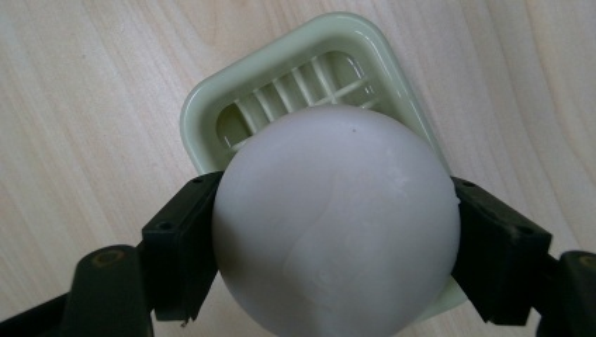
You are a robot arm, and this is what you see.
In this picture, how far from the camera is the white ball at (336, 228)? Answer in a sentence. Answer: From where the picture was taken, the white ball at (336, 228) is about 6.9 centimetres away.
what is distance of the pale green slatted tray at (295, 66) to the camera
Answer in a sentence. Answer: In this image, the depth of the pale green slatted tray at (295, 66) is roughly 11.5 centimetres.
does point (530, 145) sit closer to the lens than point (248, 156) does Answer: nope
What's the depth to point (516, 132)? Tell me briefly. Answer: The z-distance from the camera to point (516, 132) is 13.6 centimetres.
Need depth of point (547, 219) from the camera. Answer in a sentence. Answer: From the look of it, point (547, 219) is 14.1 centimetres from the camera.
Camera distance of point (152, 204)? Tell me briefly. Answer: The camera's distance to point (152, 204) comes out to 15.1 centimetres.
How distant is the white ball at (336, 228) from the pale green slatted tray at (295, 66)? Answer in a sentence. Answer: The distance of the pale green slatted tray at (295, 66) from the white ball at (336, 228) is about 7.0 centimetres.
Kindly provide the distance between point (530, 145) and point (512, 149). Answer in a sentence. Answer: The actual distance between point (530, 145) and point (512, 149) is close to 0.8 centimetres.
